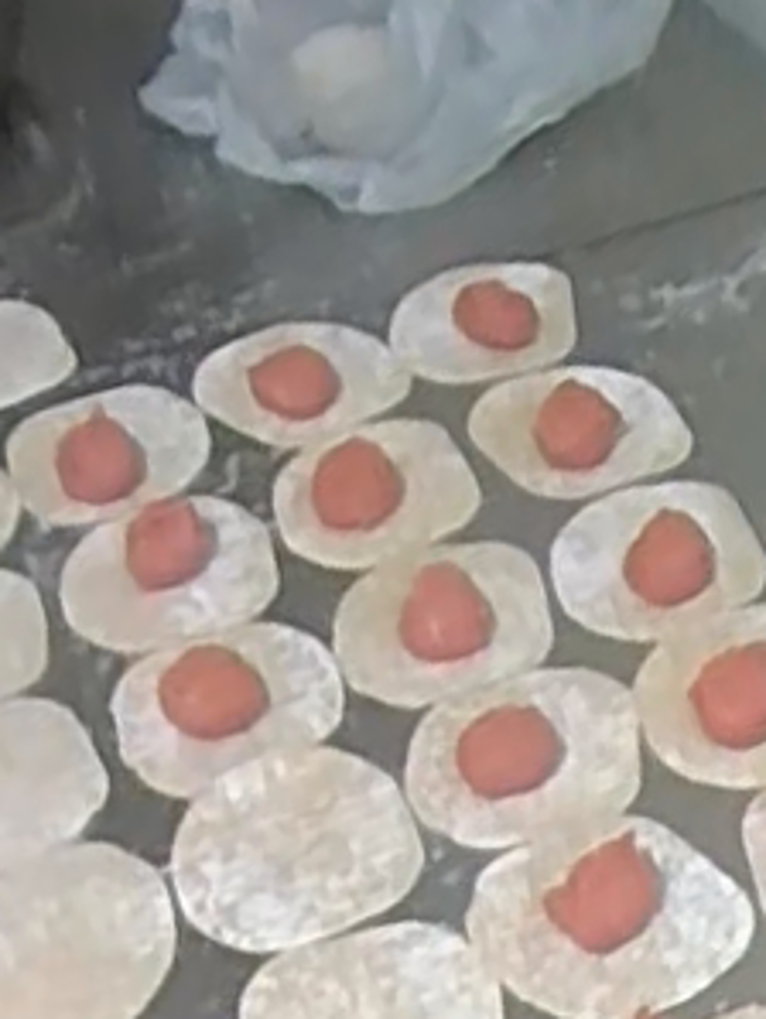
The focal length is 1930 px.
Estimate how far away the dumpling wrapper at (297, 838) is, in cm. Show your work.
Opposite edges: (170, 851), (424, 851)
Physical span: about 8.9 cm
Span in pixels = 424 - 170 = 254 px
Depth = focal length * physical span / span in pixels = 1930 * 8.9 / 254 = 67.6 cm
